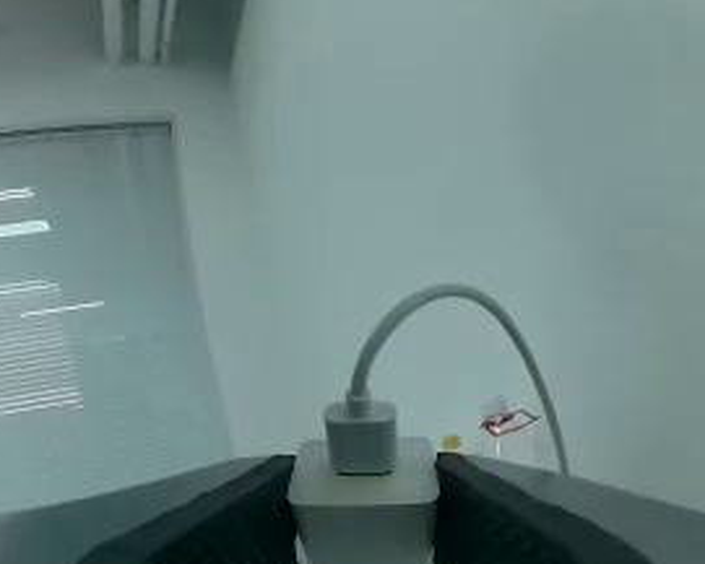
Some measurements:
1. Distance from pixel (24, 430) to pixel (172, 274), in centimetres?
roughly 78.7 cm
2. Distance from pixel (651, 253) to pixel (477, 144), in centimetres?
roughly 26.3 cm
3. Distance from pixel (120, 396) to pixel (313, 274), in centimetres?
roughly 86.0 cm
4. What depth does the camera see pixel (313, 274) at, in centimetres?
106.8 cm, roughly.
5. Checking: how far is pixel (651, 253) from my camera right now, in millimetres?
311 mm.
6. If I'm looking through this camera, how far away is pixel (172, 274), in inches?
57.7 in from the camera.
